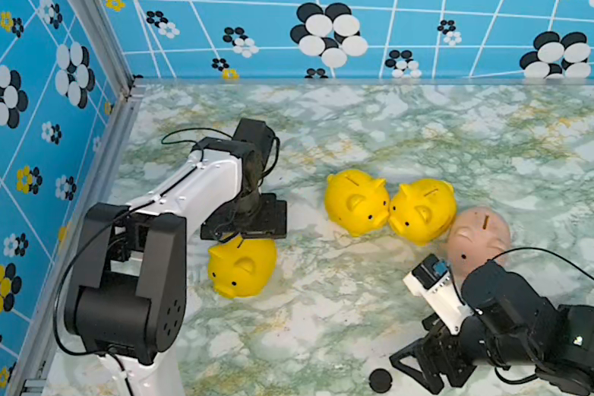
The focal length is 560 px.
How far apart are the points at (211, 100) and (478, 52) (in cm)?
58.7
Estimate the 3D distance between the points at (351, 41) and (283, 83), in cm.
17.4
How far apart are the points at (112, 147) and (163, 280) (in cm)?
73.7
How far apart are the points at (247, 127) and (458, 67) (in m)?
0.59
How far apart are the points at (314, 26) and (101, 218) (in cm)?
72.8
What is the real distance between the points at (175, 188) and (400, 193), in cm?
43.1
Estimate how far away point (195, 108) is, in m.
1.20
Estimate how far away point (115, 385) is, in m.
0.56
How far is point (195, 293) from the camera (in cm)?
92.7
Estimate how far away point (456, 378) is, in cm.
66.2
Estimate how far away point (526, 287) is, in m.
0.59
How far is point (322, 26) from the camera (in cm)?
115.9
